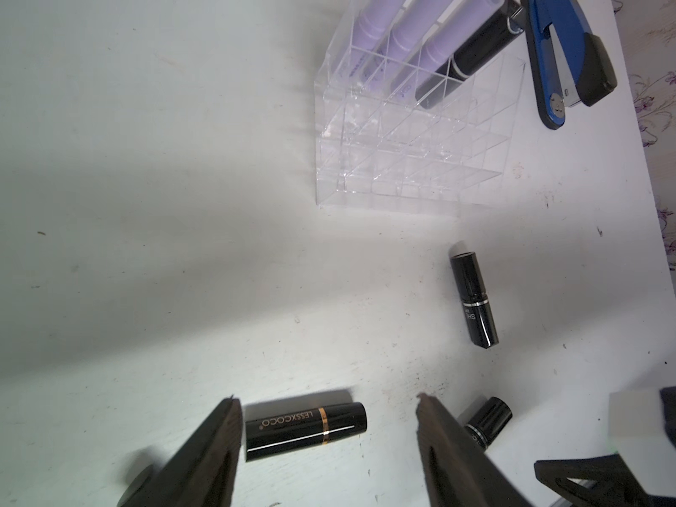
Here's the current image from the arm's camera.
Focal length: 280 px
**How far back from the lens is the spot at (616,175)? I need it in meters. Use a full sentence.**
The distance from the camera to the spot at (616,175) comes out to 0.404 m.

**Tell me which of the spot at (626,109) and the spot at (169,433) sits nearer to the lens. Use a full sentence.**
Looking at the spot at (626,109) and the spot at (169,433), the camera sits closer to the spot at (169,433).

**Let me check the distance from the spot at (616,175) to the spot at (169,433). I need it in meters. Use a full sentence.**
distance from the spot at (616,175) to the spot at (169,433) is roughly 0.578 m

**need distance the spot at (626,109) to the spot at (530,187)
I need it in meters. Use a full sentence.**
The 3D distance between the spot at (626,109) and the spot at (530,187) comes to 0.286 m.

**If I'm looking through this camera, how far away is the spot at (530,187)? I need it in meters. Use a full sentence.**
Seen from the camera, the spot at (530,187) lies at a depth of 0.321 m.

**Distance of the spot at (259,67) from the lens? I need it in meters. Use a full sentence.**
The range from the camera to the spot at (259,67) is 0.204 m.

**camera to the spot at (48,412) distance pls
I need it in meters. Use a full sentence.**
The estimated depth of the spot at (48,412) from the camera is 0.141 m.

